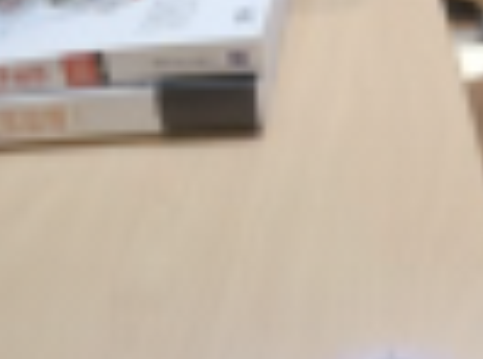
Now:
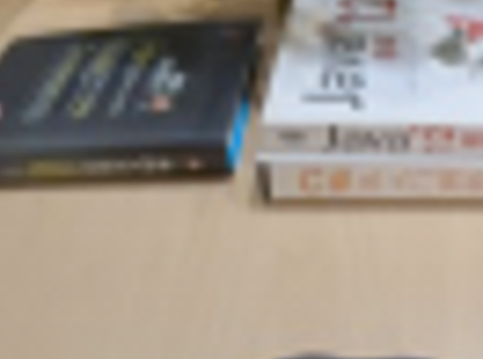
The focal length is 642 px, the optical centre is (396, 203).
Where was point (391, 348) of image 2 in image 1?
out of view
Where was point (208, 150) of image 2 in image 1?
out of view
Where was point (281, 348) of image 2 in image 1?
out of view
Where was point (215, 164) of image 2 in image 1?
out of view
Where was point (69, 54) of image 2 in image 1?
out of view
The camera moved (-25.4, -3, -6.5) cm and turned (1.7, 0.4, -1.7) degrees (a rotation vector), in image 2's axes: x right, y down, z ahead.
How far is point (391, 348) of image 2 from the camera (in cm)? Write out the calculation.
Same point in image 1: out of view, so can't triangulate
Depth by eye ≈ 31.6 cm
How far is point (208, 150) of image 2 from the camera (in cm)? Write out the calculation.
Same point in image 1: out of view, so can't triangulate
Depth by eye ≈ 39.2 cm
